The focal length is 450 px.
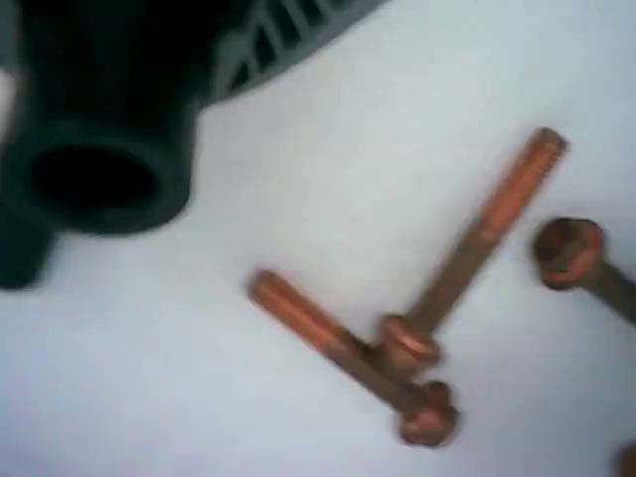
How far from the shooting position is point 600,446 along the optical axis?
188 mm

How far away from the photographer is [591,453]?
18.6 cm

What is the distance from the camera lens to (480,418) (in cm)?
19.3

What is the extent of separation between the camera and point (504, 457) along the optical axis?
0.609 ft

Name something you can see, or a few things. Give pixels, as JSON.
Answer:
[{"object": "black sleeve", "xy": [100, 169]}]

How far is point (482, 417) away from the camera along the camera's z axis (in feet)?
0.633

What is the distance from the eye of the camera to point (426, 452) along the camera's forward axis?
186mm

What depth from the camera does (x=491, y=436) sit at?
19.0 cm

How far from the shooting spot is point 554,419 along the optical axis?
19.3 centimetres
